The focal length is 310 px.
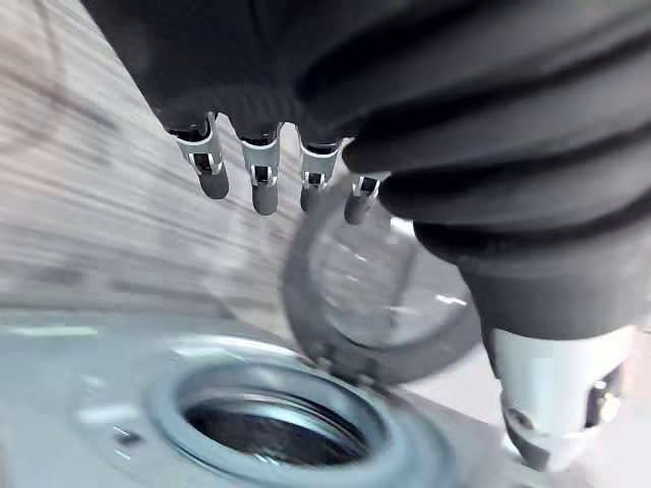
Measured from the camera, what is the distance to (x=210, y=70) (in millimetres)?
76

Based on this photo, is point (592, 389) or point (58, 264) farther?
point (58, 264)

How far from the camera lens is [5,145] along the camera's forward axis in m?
0.441

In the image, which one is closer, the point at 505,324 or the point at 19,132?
the point at 505,324

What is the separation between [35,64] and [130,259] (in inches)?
12.88

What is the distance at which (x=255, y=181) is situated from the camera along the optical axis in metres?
0.177

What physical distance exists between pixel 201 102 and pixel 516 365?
13.1 cm

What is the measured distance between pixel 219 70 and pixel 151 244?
0.614 metres

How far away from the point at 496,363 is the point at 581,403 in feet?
0.091

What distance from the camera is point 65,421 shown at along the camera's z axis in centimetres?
25.8

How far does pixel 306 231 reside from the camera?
57.5cm

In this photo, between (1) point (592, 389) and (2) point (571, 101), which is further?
(1) point (592, 389)

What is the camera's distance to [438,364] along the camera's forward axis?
472 millimetres

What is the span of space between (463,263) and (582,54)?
0.048 metres

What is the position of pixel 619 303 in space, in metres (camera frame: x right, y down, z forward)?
(0.074, 0.013, 0.079)

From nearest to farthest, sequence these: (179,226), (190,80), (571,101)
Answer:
(571,101) → (190,80) → (179,226)

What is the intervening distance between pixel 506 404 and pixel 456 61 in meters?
0.132

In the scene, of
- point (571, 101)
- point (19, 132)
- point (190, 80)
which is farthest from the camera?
point (19, 132)

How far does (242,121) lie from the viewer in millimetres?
95

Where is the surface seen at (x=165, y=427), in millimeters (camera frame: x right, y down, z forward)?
(-153, 159, 281)

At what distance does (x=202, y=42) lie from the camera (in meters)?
0.068

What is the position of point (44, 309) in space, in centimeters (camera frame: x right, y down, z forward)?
(-45.8, 8.9, 48.8)

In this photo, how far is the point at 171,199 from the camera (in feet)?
2.015
